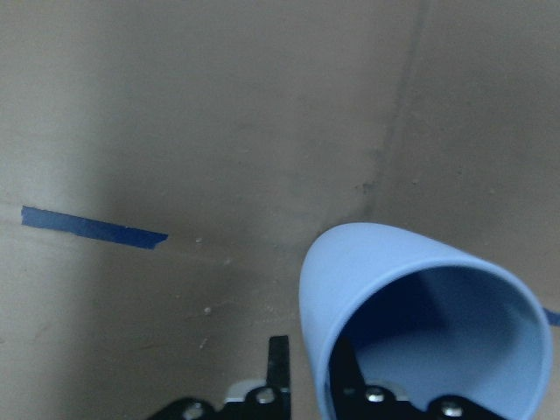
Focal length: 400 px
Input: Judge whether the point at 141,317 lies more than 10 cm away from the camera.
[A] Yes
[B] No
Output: [A]
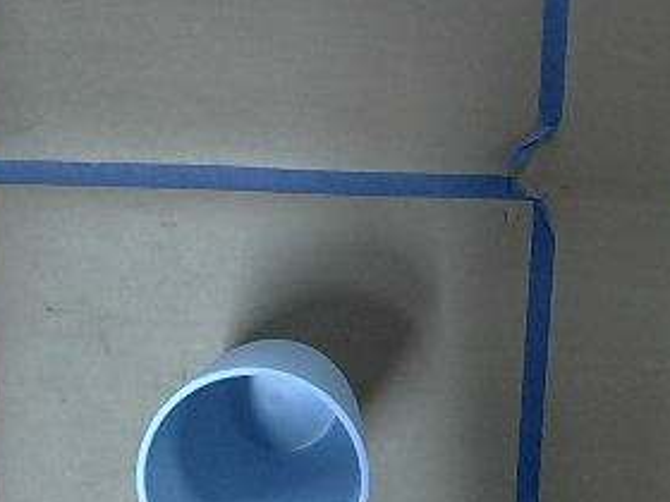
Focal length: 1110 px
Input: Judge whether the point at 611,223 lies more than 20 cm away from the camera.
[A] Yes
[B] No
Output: [A]
